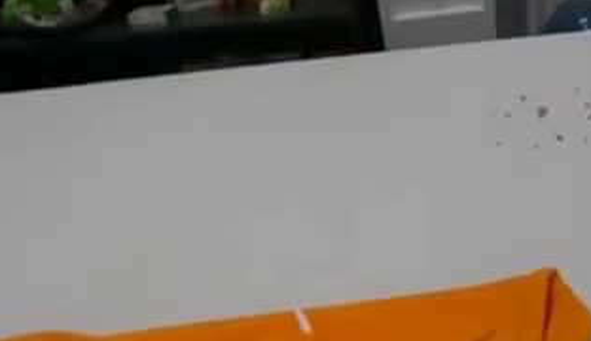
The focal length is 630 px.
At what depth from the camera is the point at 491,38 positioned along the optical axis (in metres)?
1.566

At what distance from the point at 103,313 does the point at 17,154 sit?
0.965 ft

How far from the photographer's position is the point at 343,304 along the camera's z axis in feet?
1.251

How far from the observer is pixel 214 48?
6.911ft

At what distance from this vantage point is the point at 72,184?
594mm

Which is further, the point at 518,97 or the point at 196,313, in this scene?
the point at 518,97

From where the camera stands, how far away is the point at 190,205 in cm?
52.1

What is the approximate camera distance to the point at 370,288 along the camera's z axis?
390 millimetres

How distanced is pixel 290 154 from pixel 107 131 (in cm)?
22.0

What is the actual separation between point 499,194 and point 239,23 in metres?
1.472

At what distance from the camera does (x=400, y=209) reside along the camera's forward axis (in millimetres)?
449

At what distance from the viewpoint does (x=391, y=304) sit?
1.206 feet

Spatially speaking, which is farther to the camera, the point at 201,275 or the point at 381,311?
the point at 201,275

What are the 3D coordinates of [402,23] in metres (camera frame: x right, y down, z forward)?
(0.277, -0.372, 1.616)

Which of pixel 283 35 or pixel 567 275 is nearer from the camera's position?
pixel 567 275

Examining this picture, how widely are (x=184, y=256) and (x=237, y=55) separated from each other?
1.697 m

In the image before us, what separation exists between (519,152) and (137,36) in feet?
5.334

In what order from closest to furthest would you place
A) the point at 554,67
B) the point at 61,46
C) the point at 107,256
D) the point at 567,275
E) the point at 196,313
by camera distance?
the point at 567,275, the point at 196,313, the point at 107,256, the point at 554,67, the point at 61,46

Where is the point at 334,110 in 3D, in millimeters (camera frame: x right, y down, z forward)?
(38, -55, 593)

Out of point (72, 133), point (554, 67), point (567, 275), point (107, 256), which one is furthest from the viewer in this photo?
point (72, 133)

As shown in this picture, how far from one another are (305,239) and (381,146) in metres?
0.120

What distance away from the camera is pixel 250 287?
422mm

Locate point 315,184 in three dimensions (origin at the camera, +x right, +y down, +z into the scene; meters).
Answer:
(0.017, 0.012, 0.501)
